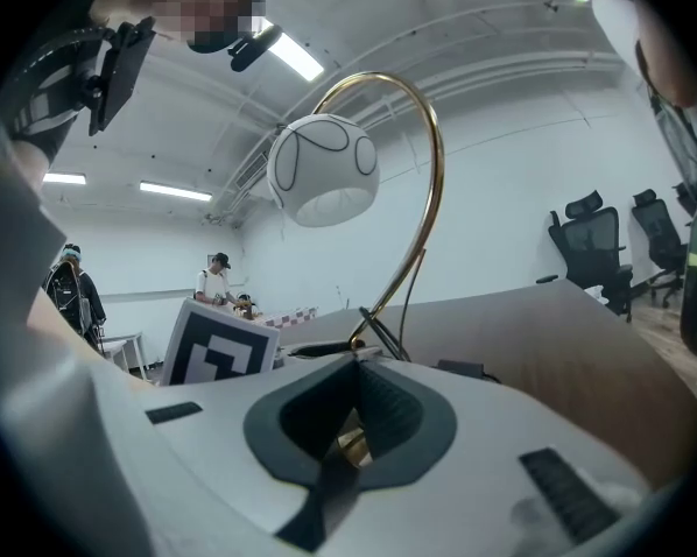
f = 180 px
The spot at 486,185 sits 1.31 m from the camera.
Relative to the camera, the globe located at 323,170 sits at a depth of 0.13 m.
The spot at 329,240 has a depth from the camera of 2.40 m.
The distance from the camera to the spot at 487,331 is 0.27 m.
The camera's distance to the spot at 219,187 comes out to 2.62 m.
